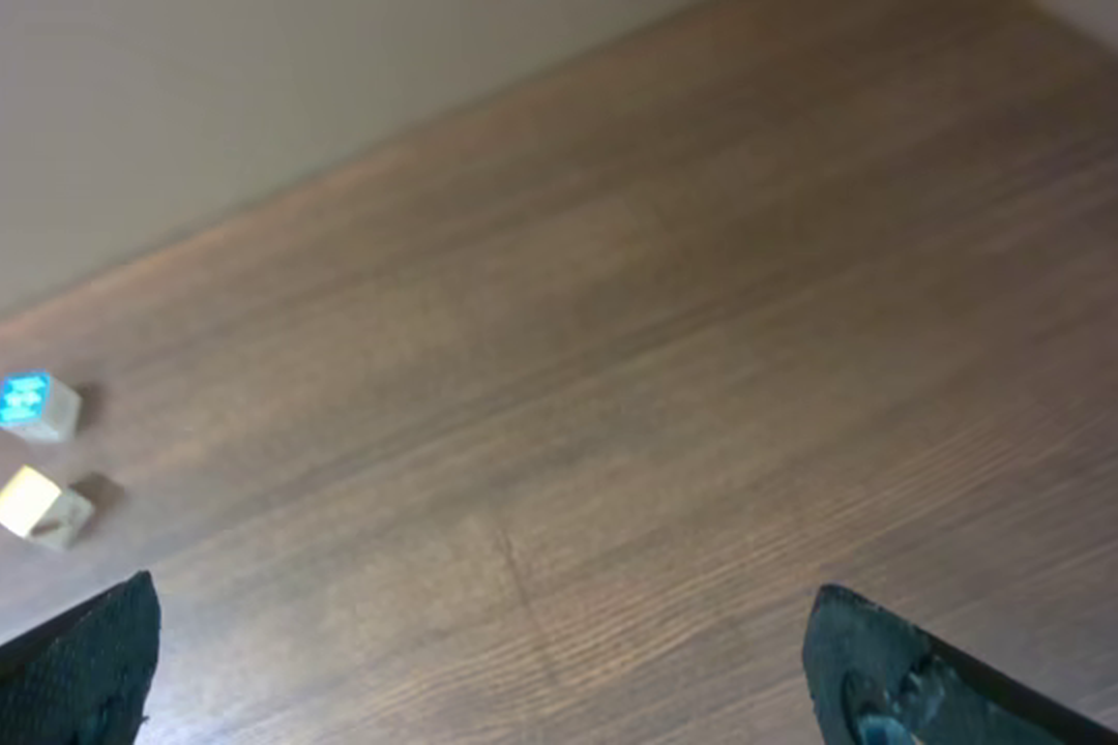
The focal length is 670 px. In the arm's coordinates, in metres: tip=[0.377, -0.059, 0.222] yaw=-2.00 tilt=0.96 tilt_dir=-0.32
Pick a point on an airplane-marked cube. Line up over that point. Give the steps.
Airplane-marked cube: at (36, 414)
Where the gripper would land: (564, 714)
Offset right in the image ≈ -0.300 m
Offset up in the image ≈ 0.155 m
Image right, in the arm's axes = (cos(yaw), sin(yaw)) = (cos(-2.00), sin(-2.00)) = (-0.416, -0.909)
Image up, in the arm's axes = (-sin(yaw), cos(yaw)) = (0.909, -0.416)
Move = offset right * image right + offset up * image up = -0.300 * (-0.416, -0.909) + 0.155 * (0.909, -0.416) = (0.266, 0.208) m
Target = tip + move = (0.377, -0.059) + (0.266, 0.208) = (0.643, 0.149) m
Length of the move = sqrt(0.266^2 + 0.208^2) = 0.338 m
Lined up already (within 0.02 m)? 0.338 >= 0.02, so no
